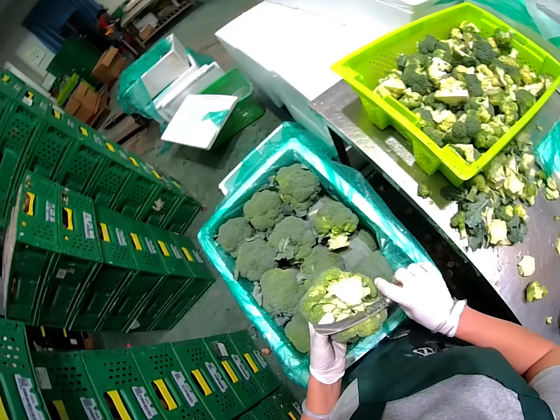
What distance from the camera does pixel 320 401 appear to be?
34.2 cm

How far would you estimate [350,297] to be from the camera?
346 millimetres

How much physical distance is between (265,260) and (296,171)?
255 millimetres

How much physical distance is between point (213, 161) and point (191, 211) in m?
0.472

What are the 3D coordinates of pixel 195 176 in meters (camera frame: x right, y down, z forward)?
(-0.685, -0.270, 1.999)

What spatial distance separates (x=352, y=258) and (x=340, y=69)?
1.600 feet

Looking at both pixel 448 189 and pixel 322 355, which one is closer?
pixel 322 355

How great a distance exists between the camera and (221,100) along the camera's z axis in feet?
5.593

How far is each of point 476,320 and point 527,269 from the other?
0.293 meters

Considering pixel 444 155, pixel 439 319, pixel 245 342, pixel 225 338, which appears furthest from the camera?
pixel 245 342

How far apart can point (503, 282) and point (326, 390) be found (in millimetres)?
451

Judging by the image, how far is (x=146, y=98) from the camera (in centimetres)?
176.1

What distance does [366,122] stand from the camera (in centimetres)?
66.0

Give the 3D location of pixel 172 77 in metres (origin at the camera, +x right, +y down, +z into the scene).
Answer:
(-0.880, -1.029, 1.726)

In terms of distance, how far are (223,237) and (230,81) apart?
1828mm

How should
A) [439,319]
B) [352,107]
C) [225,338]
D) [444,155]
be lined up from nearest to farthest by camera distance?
[439,319]
[444,155]
[352,107]
[225,338]

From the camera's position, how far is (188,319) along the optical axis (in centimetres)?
170.3

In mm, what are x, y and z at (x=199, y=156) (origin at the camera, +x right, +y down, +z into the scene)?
(-685, -450, 2089)

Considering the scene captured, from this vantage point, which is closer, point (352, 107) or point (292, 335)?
point (292, 335)

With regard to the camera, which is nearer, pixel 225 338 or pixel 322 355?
pixel 322 355

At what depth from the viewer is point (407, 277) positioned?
1.082 feet

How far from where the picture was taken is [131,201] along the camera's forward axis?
1.392 m

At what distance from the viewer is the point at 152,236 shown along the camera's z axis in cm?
145.1
